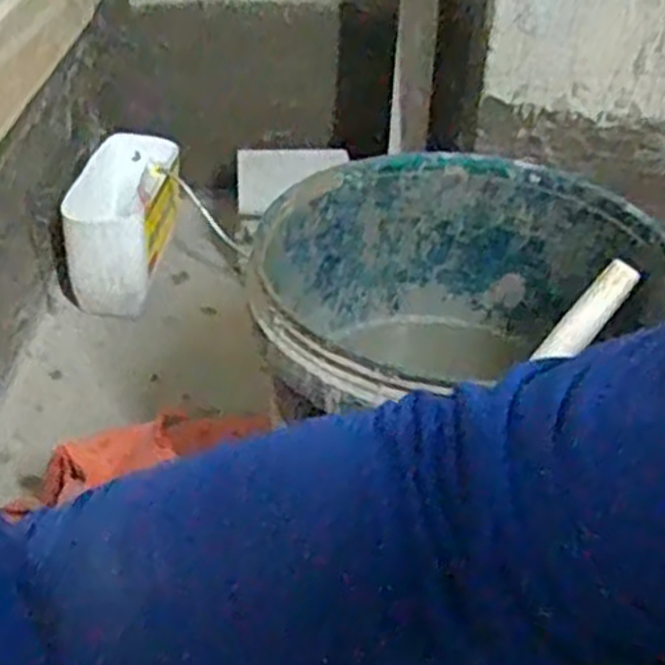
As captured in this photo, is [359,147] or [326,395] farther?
[359,147]

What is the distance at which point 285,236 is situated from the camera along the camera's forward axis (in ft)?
2.416

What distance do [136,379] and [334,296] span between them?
32.9cm

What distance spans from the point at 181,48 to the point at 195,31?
3.2cm

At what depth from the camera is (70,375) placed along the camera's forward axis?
1027 mm

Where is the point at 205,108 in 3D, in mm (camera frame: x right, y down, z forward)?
(-182, -320, 1284)

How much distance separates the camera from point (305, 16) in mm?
1175

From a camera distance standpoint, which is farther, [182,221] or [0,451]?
[182,221]

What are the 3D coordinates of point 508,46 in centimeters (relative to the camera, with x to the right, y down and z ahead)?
(16.8, -27.4, 87.7)

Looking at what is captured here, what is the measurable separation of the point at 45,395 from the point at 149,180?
0.311 m

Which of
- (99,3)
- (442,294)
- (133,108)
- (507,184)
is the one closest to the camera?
(507,184)

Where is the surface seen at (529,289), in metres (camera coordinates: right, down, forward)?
(0.179, -0.039, 0.835)

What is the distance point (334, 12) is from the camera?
1165mm

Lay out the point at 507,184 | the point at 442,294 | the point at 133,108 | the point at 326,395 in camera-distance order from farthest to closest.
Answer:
the point at 133,108, the point at 442,294, the point at 507,184, the point at 326,395

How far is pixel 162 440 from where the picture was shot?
0.845m

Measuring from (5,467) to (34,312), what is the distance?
21.5 centimetres

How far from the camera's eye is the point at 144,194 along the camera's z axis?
3.719 feet

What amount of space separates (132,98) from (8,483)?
23.67 inches

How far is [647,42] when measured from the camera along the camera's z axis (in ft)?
2.854

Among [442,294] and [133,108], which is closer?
[442,294]

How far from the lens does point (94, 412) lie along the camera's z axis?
100.3cm

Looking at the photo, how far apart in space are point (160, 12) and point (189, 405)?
0.547 metres

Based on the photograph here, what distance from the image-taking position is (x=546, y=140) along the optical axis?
92.9 centimetres
